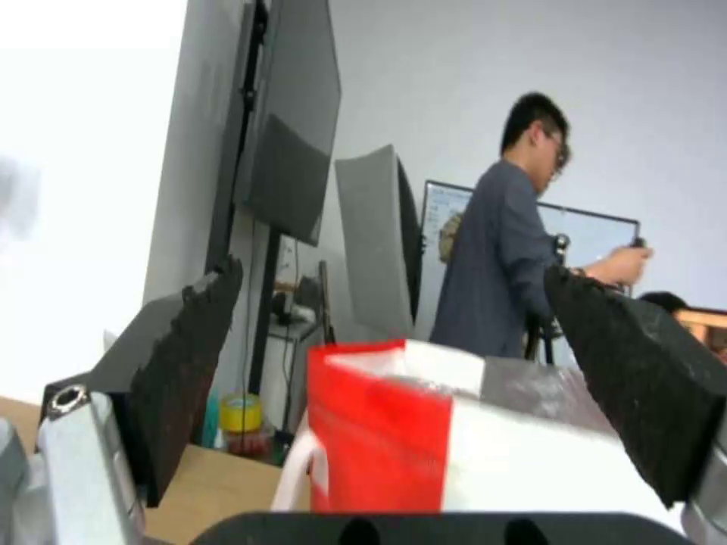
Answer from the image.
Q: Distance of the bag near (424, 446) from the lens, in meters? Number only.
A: 0.189
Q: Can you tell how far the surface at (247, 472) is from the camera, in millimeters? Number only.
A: 722
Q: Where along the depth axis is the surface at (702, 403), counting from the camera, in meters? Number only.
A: 0.072
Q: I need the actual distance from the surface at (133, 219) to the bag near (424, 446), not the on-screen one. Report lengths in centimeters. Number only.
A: 81.7
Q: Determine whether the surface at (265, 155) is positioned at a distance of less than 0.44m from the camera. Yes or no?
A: no
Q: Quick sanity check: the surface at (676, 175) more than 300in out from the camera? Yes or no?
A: no
